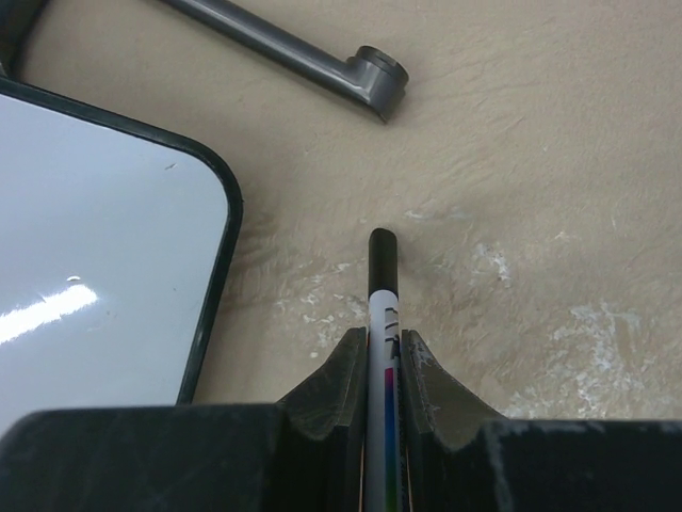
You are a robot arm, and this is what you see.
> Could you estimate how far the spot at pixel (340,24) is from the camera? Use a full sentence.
From the viewpoint of this photo, the spot at pixel (340,24) is 0.205 metres away.
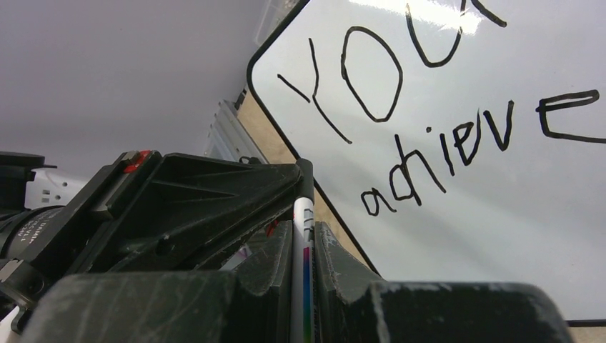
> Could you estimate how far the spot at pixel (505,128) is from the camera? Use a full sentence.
From the viewpoint of this photo, the spot at pixel (505,128) is 0.186 metres away.
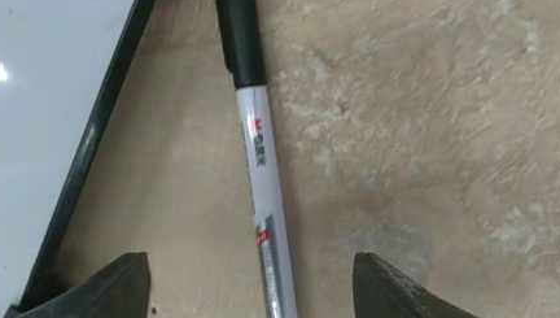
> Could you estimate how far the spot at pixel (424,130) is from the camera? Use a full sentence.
From the viewpoint of this photo, the spot at pixel (424,130) is 0.181 metres away.
